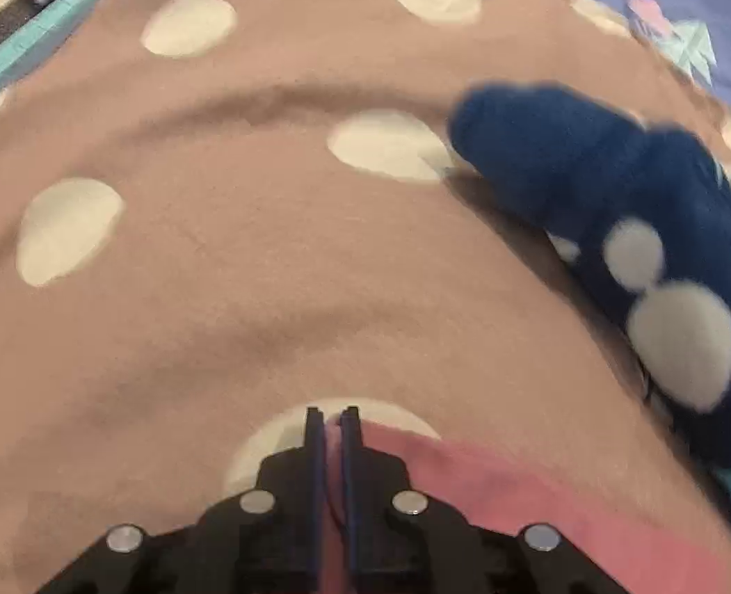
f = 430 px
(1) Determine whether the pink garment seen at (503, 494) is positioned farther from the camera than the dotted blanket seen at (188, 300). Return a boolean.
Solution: False
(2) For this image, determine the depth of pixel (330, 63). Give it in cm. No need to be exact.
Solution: 24 centimetres or so.
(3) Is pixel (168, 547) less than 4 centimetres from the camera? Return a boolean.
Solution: False
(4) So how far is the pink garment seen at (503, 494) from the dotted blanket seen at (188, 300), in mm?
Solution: 135 millimetres or so.
